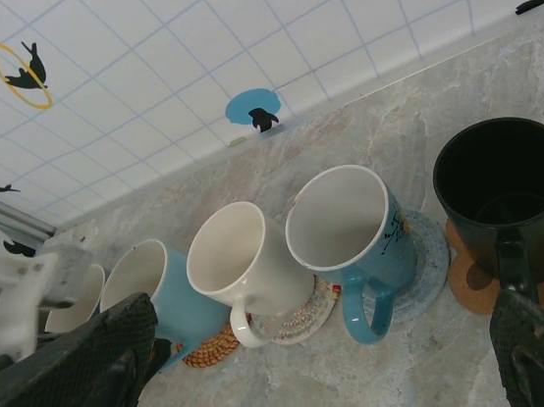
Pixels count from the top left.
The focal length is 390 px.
The overall length of the blue mug at (x=347, y=232) works out to 11.5 cm.
The z-distance from the camera to the pale round coaster at (x=414, y=299) is 31.4 cm.
Edge to edge, the blue mug at (x=347, y=232) spans 6.8 cm.
